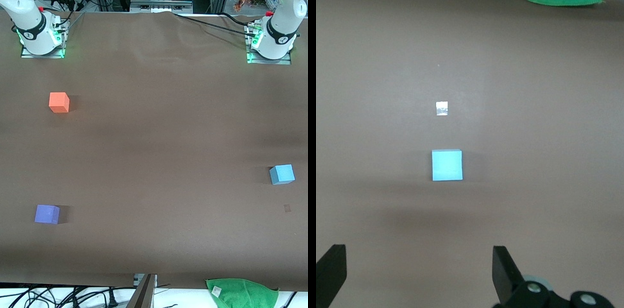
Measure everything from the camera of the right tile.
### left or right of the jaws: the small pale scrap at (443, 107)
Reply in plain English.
Relative to the gripper, the small pale scrap at (443, 107) is on the right.

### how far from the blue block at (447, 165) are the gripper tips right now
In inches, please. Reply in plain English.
The Euclidean distance from the gripper fingertips to the blue block at (447, 165) is 14.1 inches.

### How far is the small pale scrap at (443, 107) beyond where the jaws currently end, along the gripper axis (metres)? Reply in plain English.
Counting only the direction the gripper points, the small pale scrap at (443, 107) is ahead of the jaw tips by 0.411 metres.

